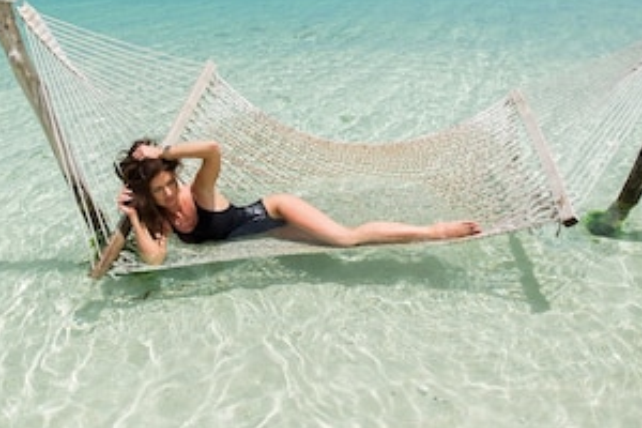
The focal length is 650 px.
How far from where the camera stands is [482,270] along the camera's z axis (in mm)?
3675

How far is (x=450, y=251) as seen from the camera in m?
3.82

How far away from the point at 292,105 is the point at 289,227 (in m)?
3.17

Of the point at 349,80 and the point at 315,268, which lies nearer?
the point at 315,268

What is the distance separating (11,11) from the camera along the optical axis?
9.59 feet

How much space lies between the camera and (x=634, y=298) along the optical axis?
343cm

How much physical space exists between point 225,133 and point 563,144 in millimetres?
2856

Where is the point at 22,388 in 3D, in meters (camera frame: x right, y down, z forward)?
(-1.28, 0.73, 2.92)

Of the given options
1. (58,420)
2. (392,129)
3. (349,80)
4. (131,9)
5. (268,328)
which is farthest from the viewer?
(131,9)

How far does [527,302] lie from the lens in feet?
11.2

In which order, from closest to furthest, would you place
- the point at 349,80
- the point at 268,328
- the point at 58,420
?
1. the point at 58,420
2. the point at 268,328
3. the point at 349,80

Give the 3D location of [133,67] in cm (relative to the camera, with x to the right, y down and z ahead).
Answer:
(-232, -182, 790)

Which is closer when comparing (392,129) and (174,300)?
(174,300)

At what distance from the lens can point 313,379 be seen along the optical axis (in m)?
2.95

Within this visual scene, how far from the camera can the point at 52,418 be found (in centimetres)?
278

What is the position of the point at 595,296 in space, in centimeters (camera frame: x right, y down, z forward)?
(141, 41, 345)

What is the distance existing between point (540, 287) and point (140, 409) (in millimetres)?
2071

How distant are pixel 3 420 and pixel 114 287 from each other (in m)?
0.90

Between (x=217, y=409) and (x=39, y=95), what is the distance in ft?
5.57

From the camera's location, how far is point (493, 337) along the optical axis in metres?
3.17

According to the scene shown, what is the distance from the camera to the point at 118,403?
284cm

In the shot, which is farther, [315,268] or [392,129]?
[392,129]

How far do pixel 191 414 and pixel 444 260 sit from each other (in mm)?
1642
